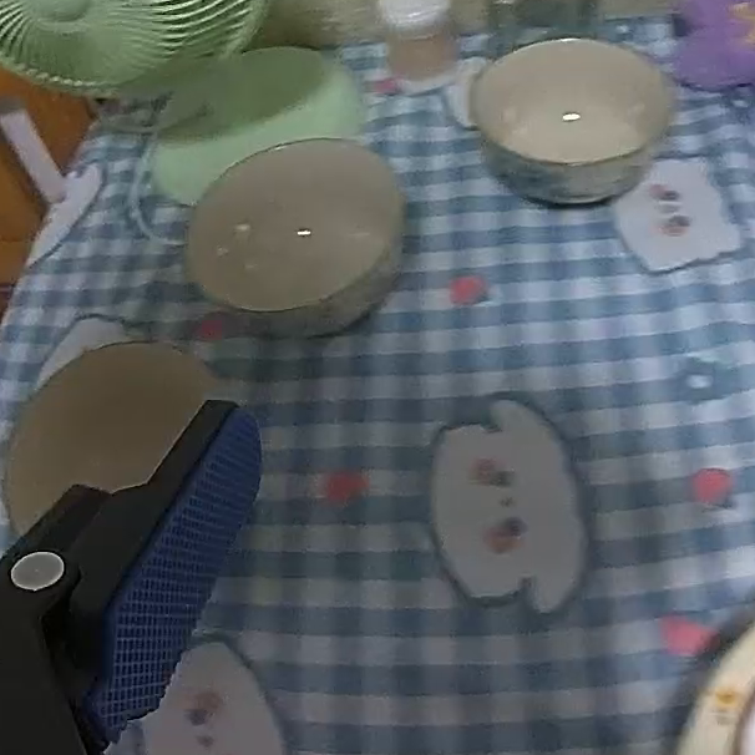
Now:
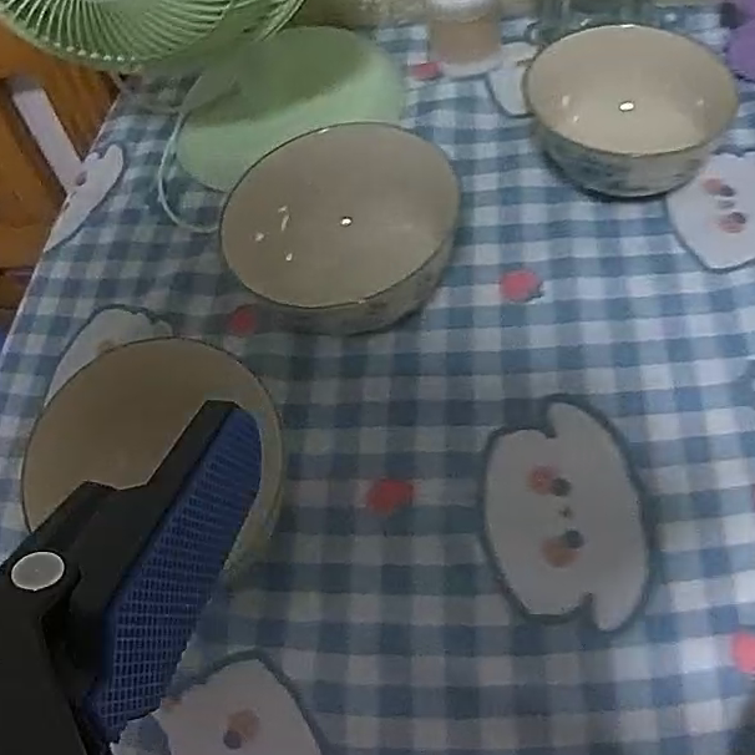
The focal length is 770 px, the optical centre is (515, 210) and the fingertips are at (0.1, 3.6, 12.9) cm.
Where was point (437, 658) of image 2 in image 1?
[386, 639]
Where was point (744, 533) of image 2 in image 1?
[679, 522]
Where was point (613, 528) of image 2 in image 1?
[553, 517]
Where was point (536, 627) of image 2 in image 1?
[477, 610]
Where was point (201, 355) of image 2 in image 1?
[172, 359]
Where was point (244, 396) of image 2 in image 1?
[233, 397]
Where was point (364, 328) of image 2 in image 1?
[321, 331]
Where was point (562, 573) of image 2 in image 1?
[503, 559]
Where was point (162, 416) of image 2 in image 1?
[140, 417]
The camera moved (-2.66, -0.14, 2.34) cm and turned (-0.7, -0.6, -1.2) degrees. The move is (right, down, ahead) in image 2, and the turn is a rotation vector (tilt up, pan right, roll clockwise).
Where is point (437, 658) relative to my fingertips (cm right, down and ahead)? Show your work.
Same point in image 1: (386, 639)
Lens distortion: too large to triangulate
Depth ~ 29.0 cm
Right of the camera ~ -3.3 cm
Down from the camera ~ 19.3 cm
Offset = (right, down, depth) - fingertips = (-3.3, 19.3, 29.0) - (0.1, 3.6, 12.9) = (-3.4, 15.7, 16.1) cm
If I closed now, would that point be between the fingertips? no
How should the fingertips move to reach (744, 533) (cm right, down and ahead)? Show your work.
Same point in image 1: (679, 522)
Lens distortion: too large to triangulate
Depth ~ 32.2 cm
Right of the camera ~ 10.6 cm
Down from the camera ~ 14.9 cm
Offset = (right, down, depth) - fingertips = (10.6, 14.9, 32.2) - (0.1, 3.6, 12.9) = (10.5, 11.3, 19.3) cm
If I closed now, would that point be between the fingertips? no
